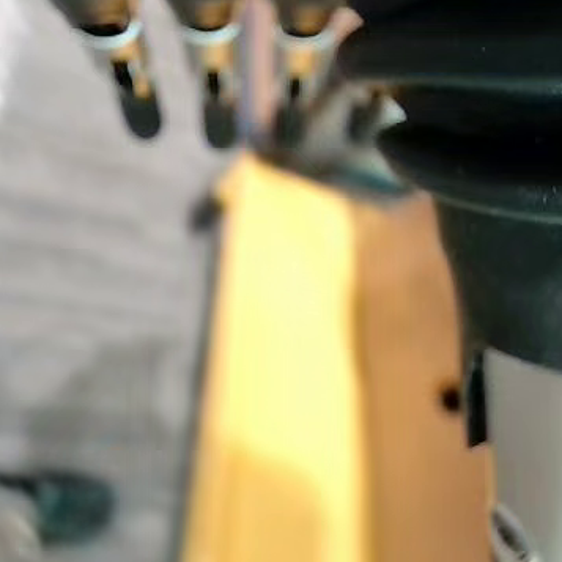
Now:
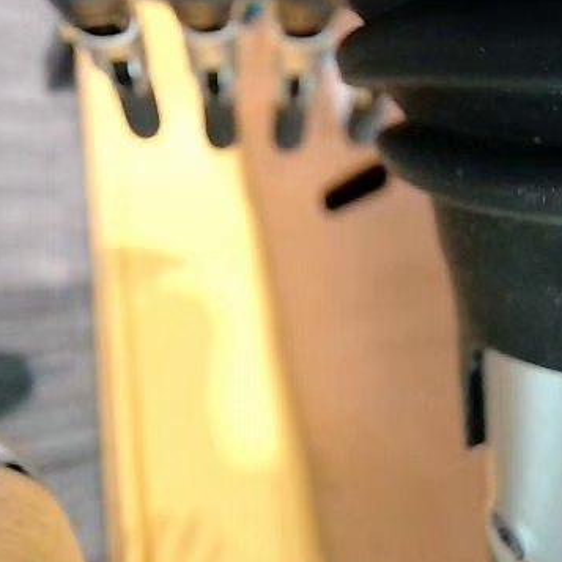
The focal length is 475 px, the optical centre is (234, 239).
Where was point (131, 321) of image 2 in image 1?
[230, 485]
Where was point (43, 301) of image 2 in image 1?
[138, 431]
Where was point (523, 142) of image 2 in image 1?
on the gripper
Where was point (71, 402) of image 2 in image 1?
[142, 548]
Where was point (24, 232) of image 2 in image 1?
[135, 359]
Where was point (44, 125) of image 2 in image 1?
[172, 262]
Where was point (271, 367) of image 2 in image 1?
out of view
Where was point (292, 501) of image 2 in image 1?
out of view
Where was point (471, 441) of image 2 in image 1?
on the gripper
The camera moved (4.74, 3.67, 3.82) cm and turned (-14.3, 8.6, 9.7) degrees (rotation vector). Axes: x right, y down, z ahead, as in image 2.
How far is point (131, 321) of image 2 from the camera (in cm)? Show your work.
Match in image 1: (230, 485)
Lens distortion: small
With the camera's turn undone = (230, 485) rotated by (14.3, -8.6, -9.7) degrees = (190, 354)
Disparity in x = 190 - 131 = 59 px
Pixels from centre = 190 - 234 = -44 px
Depth = (focal length · move right - pixels from centre · move ahead) / disparity = (475 · 4.74 - (-44) · 3.82) / 59 = (2251.5 - (-168.08)) / 59 = 2419.58 / 59 = 41.0 cm
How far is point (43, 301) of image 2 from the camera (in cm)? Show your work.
Match in image 1: (138, 431)
Lens distortion: small
With the camera's turn undone = (138, 431) rotated by (14.3, -8.6, -9.7) degrees = (94, 327)
Disparity in x = 94 - 43 = 51 px
Pixels from centre = 94 - 234 = -140 px
Depth = (focal length · move right - pixels from centre · move ahead) / disparity = (475 · 4.74 - (-140) · 3.82) / 51 = (2251.5 - (-534.8)) / 51 = 2786.3 / 51 = 54.6 cm
